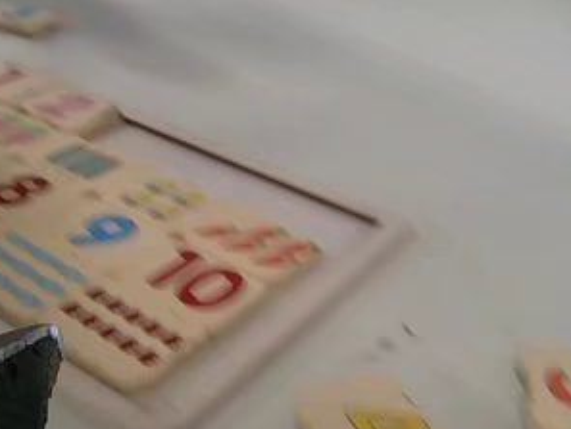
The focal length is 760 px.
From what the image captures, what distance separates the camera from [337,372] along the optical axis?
7.27 inches

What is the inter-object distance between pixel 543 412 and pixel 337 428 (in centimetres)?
5.1

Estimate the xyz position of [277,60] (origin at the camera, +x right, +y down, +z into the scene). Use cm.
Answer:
(-0.5, -7.6, 37.8)

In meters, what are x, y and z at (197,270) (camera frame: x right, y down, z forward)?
(-0.026, 0.016, 0.210)

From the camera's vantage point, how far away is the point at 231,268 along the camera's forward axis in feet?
0.700

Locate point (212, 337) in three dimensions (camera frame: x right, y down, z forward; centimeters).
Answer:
(-1.9, 3.1, 18.6)

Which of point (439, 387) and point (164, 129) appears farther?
point (164, 129)

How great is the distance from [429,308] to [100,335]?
93mm

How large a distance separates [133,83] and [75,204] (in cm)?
11.3

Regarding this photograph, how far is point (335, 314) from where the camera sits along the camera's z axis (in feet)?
0.674

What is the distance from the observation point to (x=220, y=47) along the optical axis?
0.386 m

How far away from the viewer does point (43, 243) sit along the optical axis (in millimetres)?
212

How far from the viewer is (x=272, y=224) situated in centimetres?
23.7

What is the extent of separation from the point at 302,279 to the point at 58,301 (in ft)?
0.226

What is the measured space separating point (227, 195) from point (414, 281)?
0.071m

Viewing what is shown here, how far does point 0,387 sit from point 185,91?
0.865ft

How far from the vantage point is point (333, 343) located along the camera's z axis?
0.639 ft

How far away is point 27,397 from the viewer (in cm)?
8.6

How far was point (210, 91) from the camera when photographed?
1.097ft
